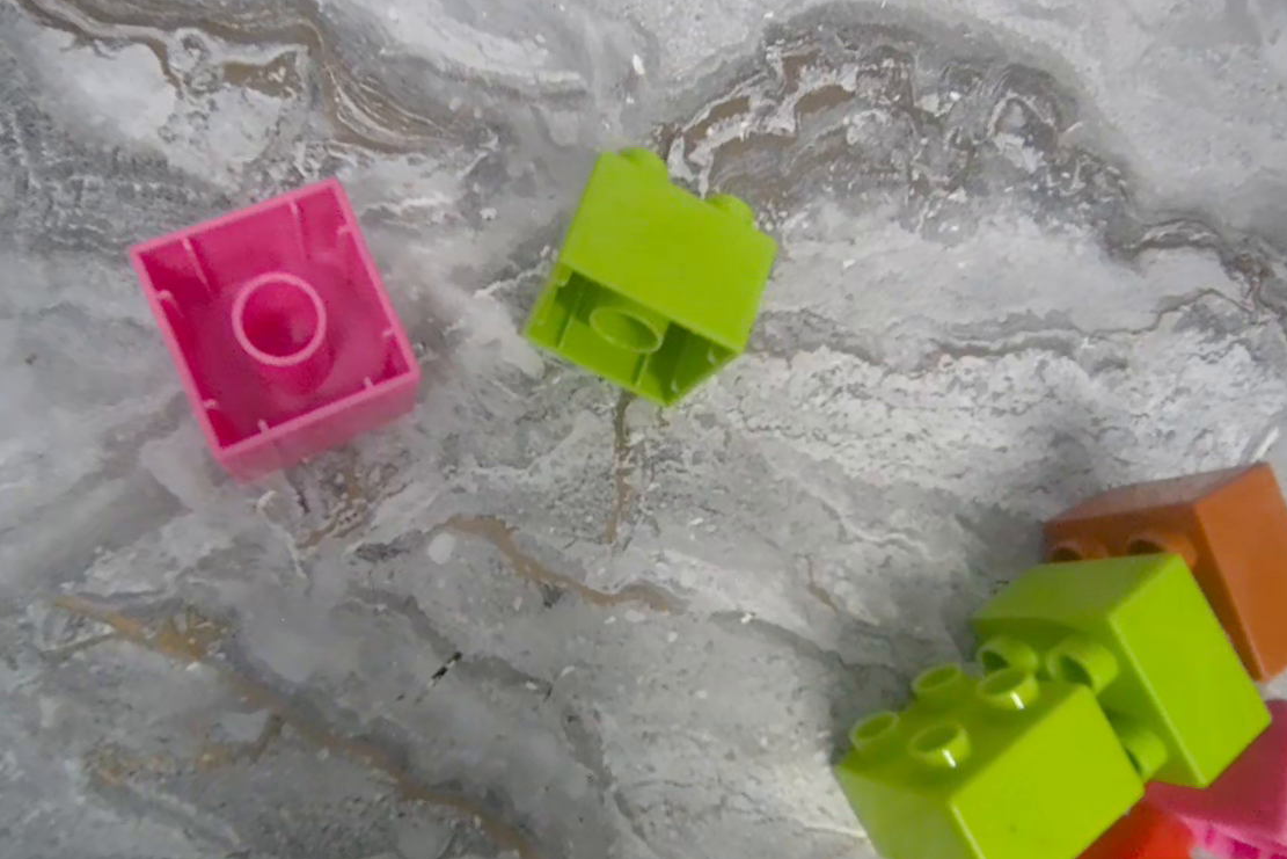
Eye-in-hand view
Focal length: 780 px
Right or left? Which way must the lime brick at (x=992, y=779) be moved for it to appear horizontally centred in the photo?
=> left
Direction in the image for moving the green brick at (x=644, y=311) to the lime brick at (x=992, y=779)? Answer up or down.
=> down
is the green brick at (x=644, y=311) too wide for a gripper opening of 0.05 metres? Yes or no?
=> no
